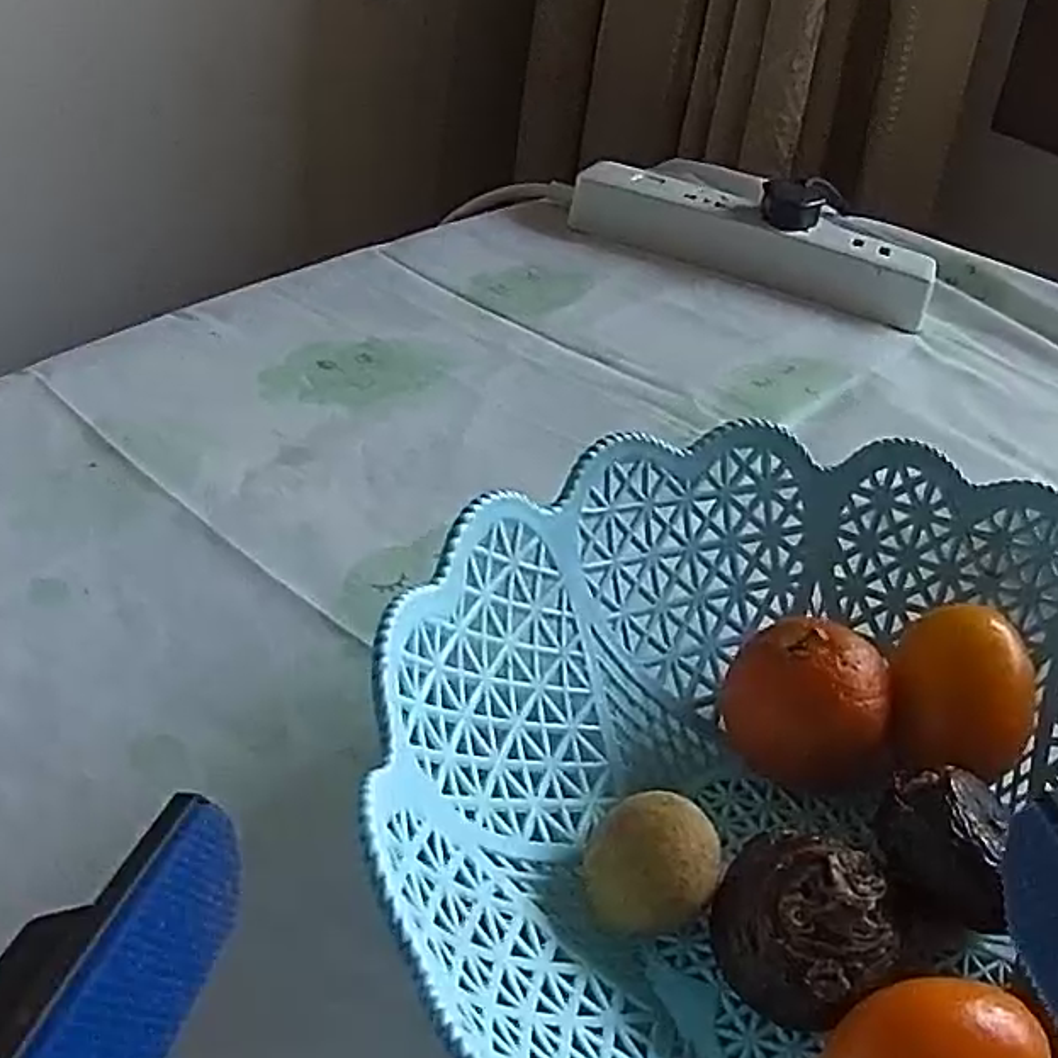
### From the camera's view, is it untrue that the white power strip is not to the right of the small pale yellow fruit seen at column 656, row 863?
Yes.

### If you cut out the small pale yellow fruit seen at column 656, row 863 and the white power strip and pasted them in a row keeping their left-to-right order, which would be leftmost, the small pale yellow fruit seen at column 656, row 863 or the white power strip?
The small pale yellow fruit.

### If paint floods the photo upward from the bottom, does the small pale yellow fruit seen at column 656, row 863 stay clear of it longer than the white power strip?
No.

